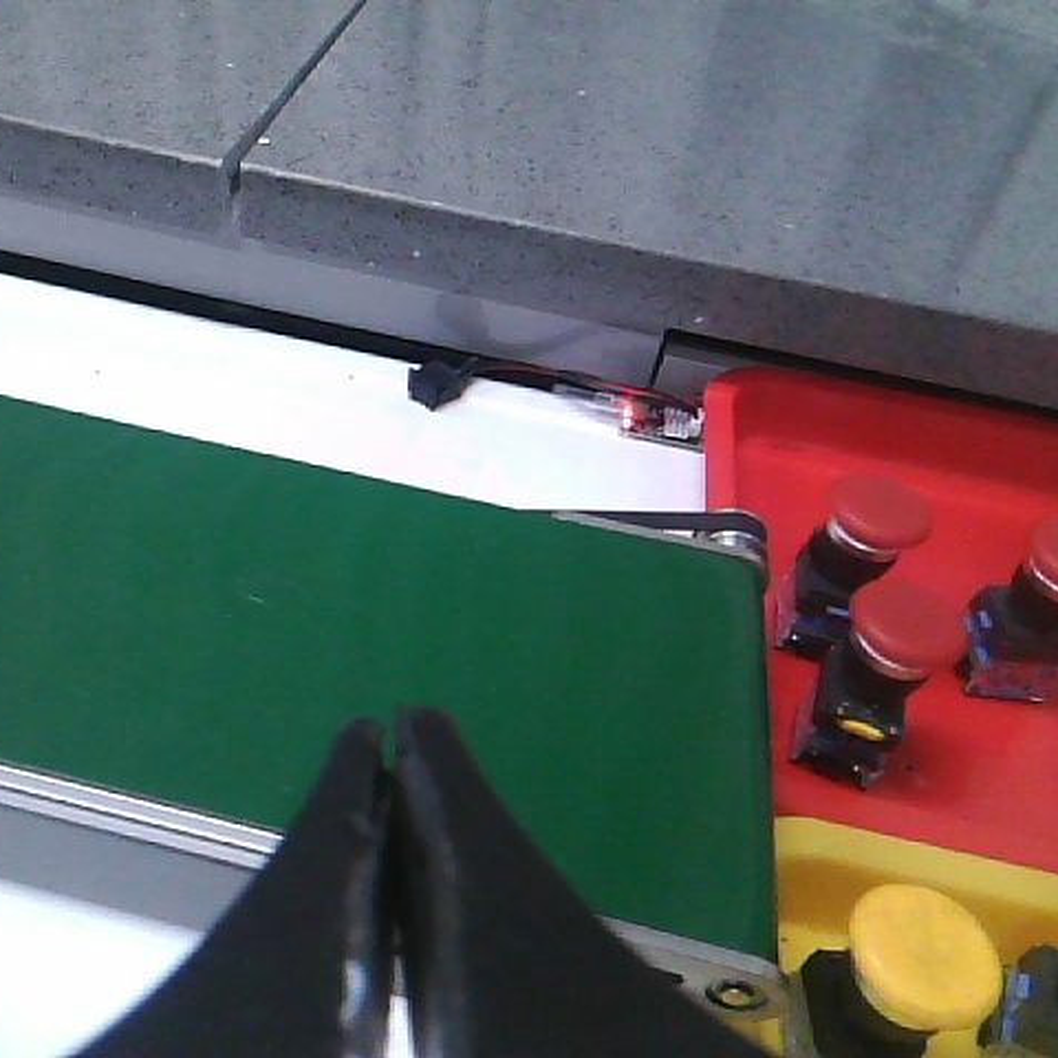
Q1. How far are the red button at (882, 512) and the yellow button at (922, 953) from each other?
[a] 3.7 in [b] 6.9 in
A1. b

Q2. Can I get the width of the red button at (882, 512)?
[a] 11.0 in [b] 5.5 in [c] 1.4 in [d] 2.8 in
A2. c

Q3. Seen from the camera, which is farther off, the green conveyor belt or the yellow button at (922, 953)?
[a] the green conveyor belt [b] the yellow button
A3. a

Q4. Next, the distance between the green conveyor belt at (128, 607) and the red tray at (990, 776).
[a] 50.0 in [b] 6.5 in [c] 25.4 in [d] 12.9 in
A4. d

